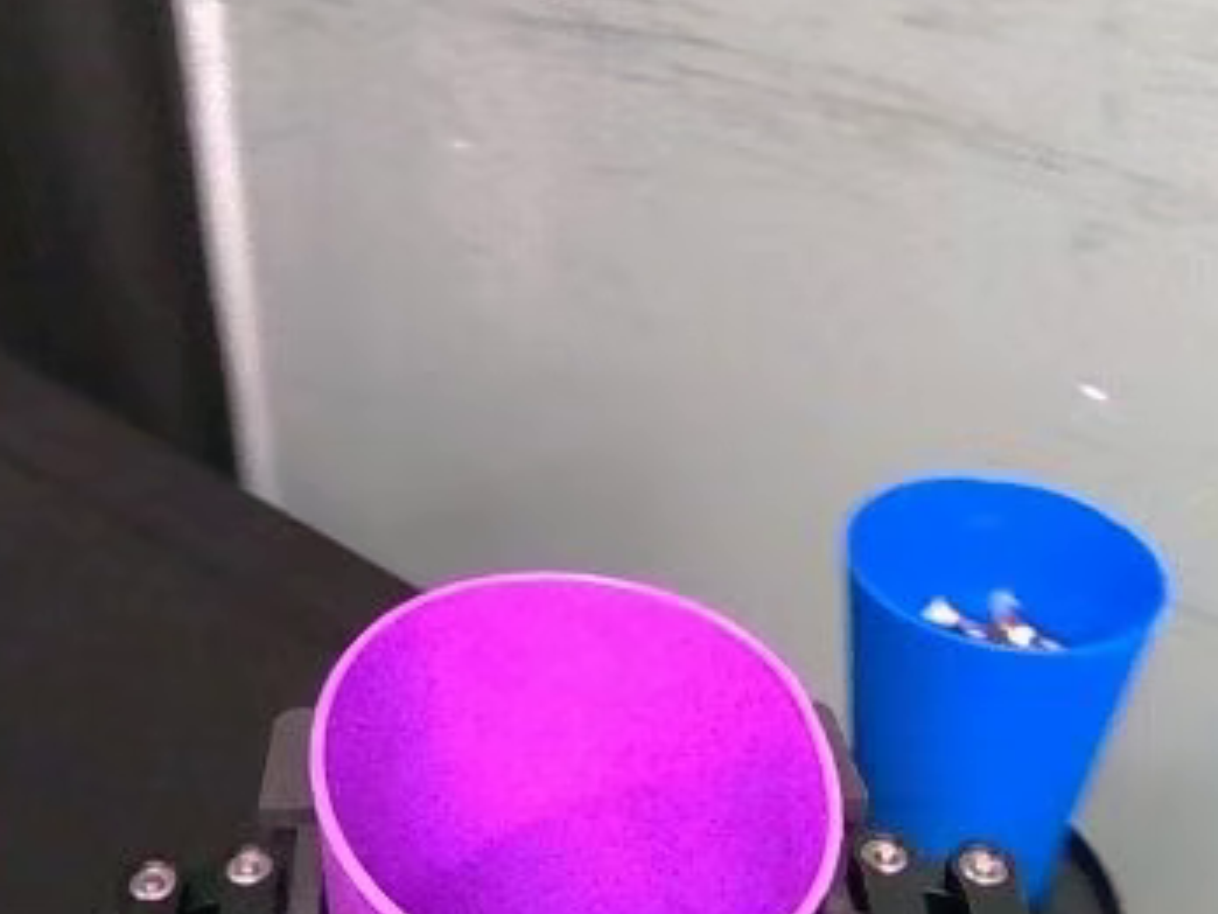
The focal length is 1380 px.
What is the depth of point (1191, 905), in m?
0.666
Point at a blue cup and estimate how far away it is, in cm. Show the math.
Position in the image: (995, 663)
Edges: (849, 609), (1112, 724)
Size in pixels = √((1112 − 849)² + (724 − 609)²) = 287 px
True size ≈ 5.5 cm
Distance = focal length × true size / size in pixels = 1380 × 5.5 / 287 = 26.4 cm
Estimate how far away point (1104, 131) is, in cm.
56.9
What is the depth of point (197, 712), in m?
0.503
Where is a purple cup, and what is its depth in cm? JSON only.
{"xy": [582, 824], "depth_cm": 16.9}
